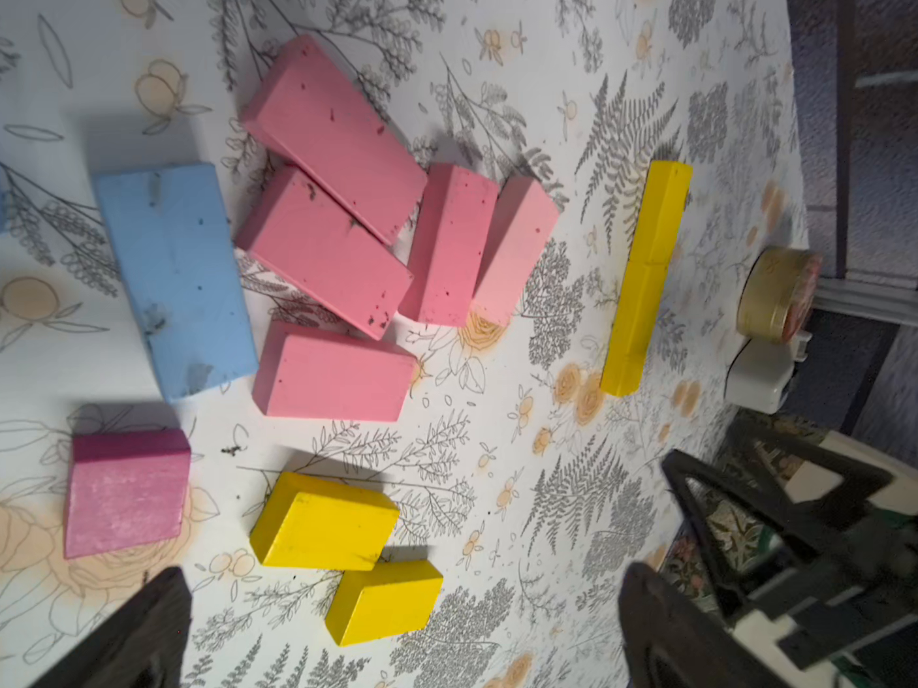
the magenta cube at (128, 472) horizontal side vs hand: Left
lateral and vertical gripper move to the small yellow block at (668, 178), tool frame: Right: 16.9 cm, then up: 4.6 cm
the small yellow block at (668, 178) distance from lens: 27.5 cm
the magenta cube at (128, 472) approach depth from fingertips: 3.5 cm
